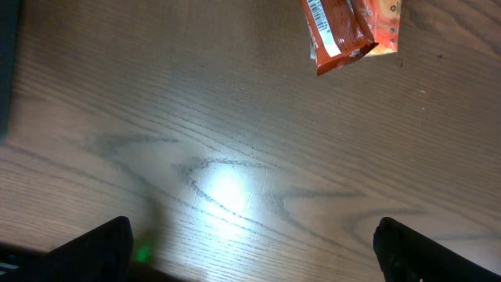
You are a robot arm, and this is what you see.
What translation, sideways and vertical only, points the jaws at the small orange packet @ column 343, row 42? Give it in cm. Right: 7.3 cm, then up: 5.4 cm
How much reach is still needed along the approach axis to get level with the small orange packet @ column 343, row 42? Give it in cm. 14.4 cm
